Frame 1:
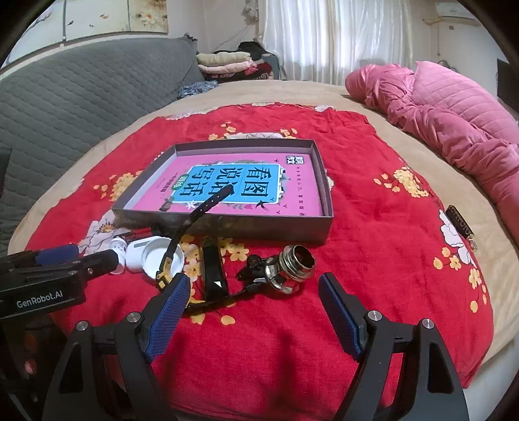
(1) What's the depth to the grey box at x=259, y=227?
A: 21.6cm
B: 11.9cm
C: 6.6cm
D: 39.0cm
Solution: A
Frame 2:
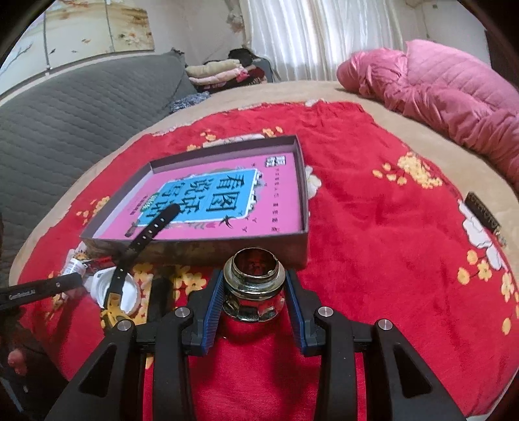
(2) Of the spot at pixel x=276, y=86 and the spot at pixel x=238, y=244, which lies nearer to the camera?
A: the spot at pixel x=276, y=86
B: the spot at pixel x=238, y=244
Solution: B
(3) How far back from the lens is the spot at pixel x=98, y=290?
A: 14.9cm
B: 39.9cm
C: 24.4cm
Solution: A
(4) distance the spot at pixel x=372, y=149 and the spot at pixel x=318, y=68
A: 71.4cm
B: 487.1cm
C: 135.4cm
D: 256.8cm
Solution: D
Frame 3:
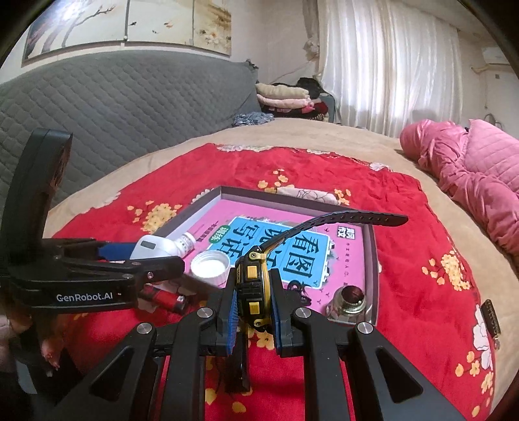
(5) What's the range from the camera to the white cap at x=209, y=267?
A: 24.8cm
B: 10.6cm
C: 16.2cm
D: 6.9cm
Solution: A
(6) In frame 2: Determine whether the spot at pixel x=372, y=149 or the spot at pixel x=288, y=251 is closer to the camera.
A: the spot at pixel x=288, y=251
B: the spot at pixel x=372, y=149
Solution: A
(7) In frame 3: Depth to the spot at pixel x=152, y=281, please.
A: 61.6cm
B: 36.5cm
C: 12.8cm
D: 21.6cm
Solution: C
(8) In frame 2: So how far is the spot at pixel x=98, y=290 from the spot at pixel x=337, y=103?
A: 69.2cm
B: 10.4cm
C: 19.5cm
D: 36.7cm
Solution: A
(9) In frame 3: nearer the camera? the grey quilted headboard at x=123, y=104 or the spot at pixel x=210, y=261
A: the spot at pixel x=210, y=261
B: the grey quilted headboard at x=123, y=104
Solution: A
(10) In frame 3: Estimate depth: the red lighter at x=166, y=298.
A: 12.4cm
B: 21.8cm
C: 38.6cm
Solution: B
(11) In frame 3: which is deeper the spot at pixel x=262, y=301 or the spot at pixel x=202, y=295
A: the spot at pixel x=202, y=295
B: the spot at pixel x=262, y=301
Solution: A
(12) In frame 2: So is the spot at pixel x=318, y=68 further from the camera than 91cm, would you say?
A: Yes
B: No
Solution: A
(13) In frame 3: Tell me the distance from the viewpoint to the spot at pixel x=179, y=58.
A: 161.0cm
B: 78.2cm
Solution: B
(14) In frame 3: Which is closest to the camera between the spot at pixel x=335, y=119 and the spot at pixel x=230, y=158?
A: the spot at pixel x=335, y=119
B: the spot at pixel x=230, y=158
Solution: B
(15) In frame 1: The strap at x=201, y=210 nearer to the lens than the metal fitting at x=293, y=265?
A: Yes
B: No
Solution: B
